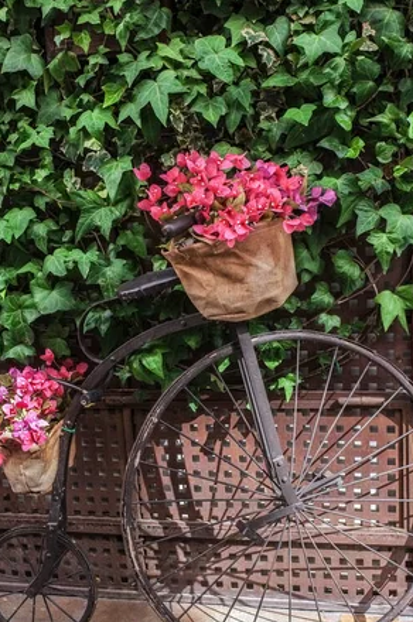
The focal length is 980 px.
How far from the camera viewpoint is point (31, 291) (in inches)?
133

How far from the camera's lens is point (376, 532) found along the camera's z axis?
333 centimetres

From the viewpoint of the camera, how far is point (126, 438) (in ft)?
11.4

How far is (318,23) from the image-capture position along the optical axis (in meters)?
3.07

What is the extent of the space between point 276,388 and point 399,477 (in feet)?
1.71

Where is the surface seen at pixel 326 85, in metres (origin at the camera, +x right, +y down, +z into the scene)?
(0.37, -0.70, 3.07)

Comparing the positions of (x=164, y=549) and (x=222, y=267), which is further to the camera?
(x=164, y=549)

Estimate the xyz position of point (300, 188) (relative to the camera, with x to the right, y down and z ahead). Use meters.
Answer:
(0.28, -0.36, 2.93)

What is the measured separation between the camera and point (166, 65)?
3.18m

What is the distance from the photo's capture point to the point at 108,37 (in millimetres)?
3294

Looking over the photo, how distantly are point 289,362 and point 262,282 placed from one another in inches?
23.7

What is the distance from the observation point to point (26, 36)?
3316 mm

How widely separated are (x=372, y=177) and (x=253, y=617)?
1.58 meters

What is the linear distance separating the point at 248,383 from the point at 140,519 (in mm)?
819

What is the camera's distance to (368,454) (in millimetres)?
3335

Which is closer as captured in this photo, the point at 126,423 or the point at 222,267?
the point at 222,267

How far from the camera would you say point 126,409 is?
3.47 m

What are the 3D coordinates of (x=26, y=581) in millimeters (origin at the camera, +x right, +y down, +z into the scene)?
(-679, 1019, 3645)

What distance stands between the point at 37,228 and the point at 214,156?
79 cm

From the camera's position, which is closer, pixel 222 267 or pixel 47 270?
pixel 222 267
